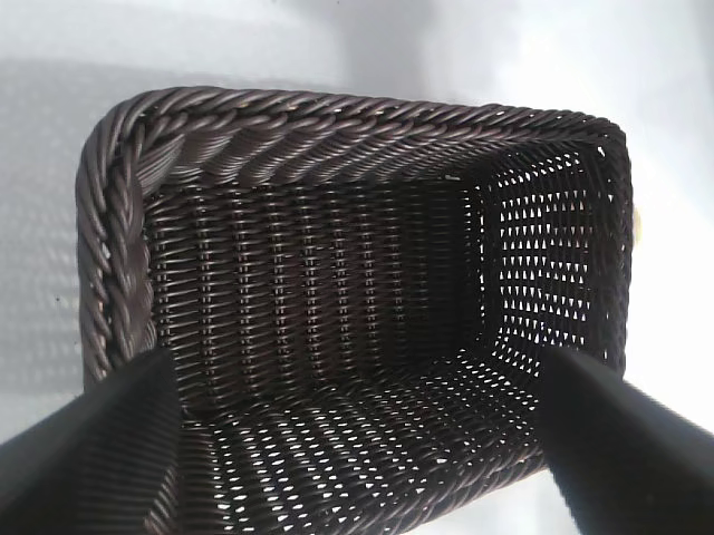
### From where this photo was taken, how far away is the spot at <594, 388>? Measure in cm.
10.3 cm

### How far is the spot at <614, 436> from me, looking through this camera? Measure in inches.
3.8 in

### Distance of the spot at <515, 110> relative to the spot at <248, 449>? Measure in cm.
20.5 cm

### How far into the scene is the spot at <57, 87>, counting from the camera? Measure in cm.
26.5 cm

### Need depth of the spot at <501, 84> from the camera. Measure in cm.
41.8 cm

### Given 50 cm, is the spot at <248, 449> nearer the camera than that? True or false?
true

